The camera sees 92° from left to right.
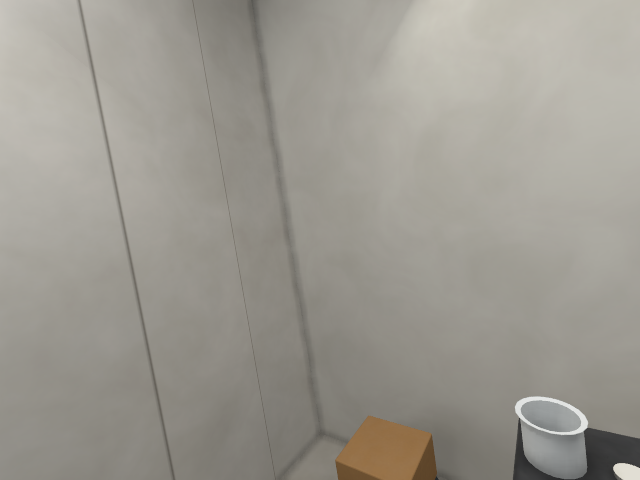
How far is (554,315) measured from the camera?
42.53 inches

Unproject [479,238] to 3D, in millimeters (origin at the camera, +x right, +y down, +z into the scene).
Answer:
(612, -6, 1182)

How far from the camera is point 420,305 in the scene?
53.44 inches

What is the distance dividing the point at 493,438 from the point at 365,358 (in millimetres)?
605

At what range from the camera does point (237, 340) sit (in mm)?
1408

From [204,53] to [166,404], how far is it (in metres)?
1.468

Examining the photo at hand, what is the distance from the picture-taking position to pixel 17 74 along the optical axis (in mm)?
877

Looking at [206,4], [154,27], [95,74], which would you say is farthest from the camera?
[206,4]

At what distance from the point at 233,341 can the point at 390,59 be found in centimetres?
138.9

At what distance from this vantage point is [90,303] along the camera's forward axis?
97.2cm

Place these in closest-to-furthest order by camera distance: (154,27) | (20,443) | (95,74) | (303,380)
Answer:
(20,443)
(95,74)
(154,27)
(303,380)

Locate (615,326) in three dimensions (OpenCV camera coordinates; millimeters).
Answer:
(950, 278, 991)

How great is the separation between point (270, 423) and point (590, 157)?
169.4 centimetres

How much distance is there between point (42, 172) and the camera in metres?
0.904

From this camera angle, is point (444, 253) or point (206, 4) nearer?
point (444, 253)

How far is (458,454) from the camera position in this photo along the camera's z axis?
1.357 metres

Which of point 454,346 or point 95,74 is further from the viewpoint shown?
point 454,346

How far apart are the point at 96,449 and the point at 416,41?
1.802 meters

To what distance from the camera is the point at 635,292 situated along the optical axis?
3.123 ft

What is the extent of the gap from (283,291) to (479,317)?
3.103 ft

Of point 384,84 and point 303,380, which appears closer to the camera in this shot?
point 384,84

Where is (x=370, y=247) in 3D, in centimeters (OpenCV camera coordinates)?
(23.9, 3.5, 145.8)

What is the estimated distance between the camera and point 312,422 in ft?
5.839
